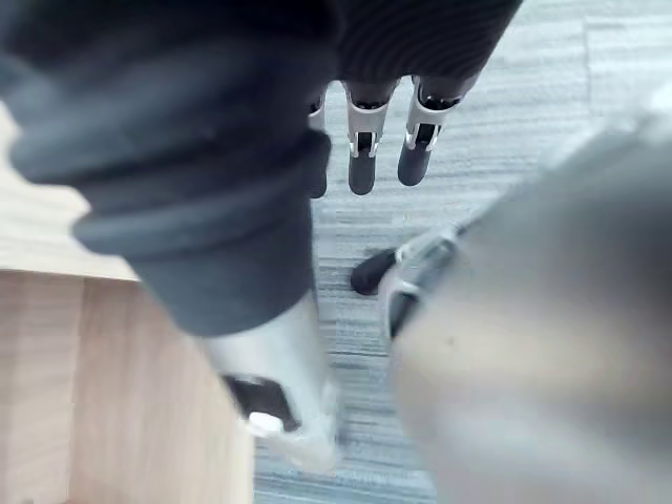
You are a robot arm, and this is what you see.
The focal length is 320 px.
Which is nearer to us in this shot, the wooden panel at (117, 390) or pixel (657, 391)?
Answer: pixel (657, 391)
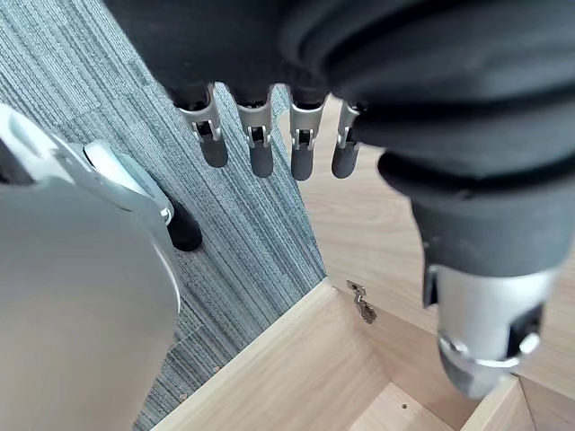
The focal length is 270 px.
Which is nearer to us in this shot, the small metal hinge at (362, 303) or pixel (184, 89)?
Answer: pixel (184, 89)
